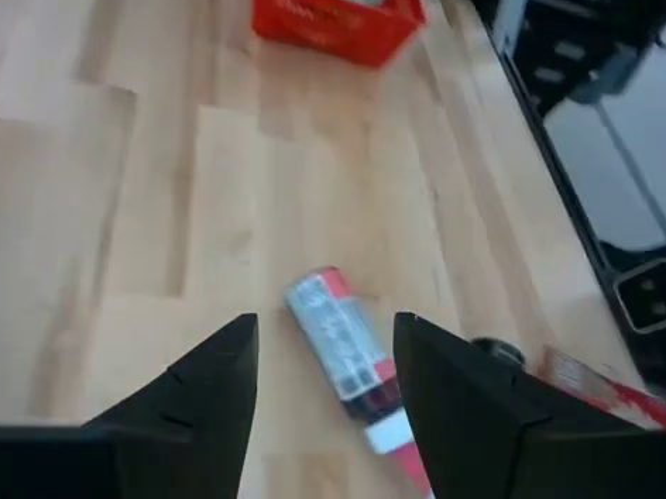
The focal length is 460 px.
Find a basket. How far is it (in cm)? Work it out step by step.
Position in the image: (316, 20)
Edge pixels: (253, 29), (416, 29)
Apparent size = 416 - 253 = 163 px
Real size: about 13.7 cm
Depth = focal length * real size / apparent size = 460 * 13.7 / 163 = 38.7 cm
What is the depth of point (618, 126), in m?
2.184
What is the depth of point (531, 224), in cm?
37.3
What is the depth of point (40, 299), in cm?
22.9
